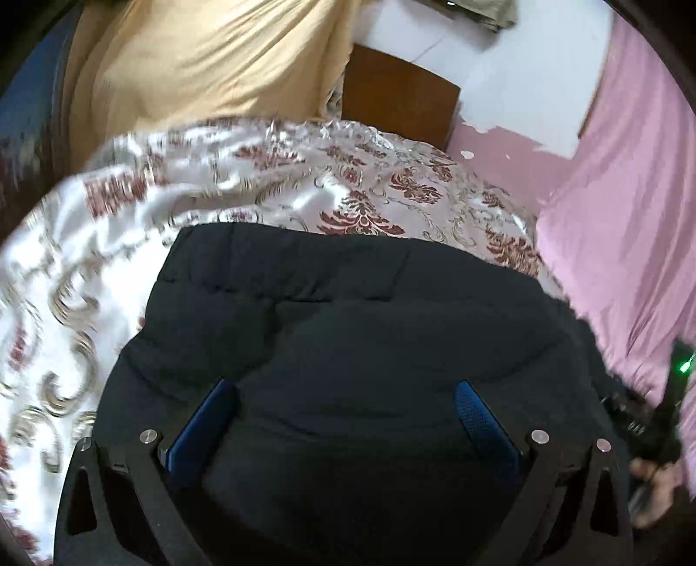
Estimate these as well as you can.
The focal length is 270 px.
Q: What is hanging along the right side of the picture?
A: It is a sheet of pink fabric hanging in folds.
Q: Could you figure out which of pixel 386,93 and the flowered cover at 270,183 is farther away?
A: Pixel 386,93
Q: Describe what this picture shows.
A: A gripper with two dark fingers is held over a black piece of clothing lying on a shiny patterned cover, with yellow and pink fabric hanging behind and a hand holding a dark device at the right.
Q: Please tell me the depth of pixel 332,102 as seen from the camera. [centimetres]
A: 107.9 cm
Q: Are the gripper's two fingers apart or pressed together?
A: The two fingers are spread apart.
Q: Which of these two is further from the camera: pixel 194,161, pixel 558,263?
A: Pixel 558,263
